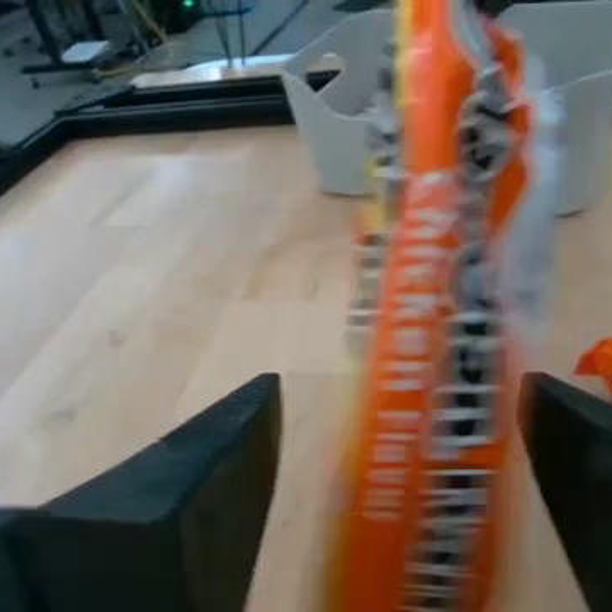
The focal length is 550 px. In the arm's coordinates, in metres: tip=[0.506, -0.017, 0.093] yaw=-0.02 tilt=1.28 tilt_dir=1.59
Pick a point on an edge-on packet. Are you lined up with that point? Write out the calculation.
Edge-on packet: pixel (444, 306)
Spot straight below the gripper: (405, 407)
Error right in the picture ≈ 0.008 m
Error up in the picture ≈ -0.007 m (measured parallel to the ground, though from here the point appears above the landing spot)
Picture right, in the arm's axes = (cos(yaw), sin(yaw)) = (cos(-0.02), sin(-0.02)) = (1.000, -0.020)
Picture up, in the arm's axes = (-sin(yaw), cos(yaw)) = (0.020, 1.000)
Move = error right × picture right + error up × picture up = 0.008 × (1.000, -0.020) + (-0.007) × (0.020, 1.000) = (0.008, -0.007) m
Target = tip + move = (0.506, -0.017) + (0.008, -0.007) = (0.514, -0.024) m
Length of the move = √(0.008² + (-0.007)²) = 0.011 m
Lined up (within 0.02 m)? 0.011 < 0.02, so yes
